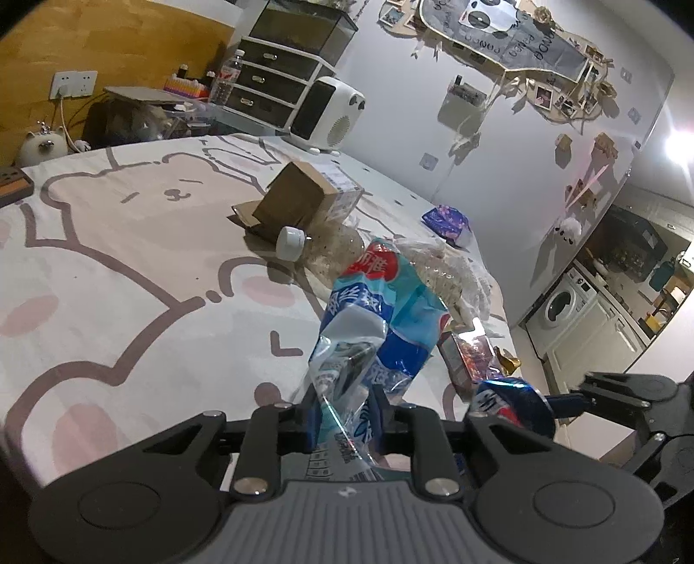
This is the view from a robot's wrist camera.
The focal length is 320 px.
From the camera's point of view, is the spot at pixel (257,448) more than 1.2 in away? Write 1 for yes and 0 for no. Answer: 1
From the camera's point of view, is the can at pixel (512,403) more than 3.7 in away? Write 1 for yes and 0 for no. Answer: 1
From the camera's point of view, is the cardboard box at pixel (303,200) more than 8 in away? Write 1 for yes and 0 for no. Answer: 1
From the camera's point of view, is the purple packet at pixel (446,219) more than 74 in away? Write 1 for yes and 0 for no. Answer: 0
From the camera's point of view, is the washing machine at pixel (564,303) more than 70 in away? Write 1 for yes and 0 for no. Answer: 1
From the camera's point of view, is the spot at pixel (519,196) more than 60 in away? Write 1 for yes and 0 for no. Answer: 0
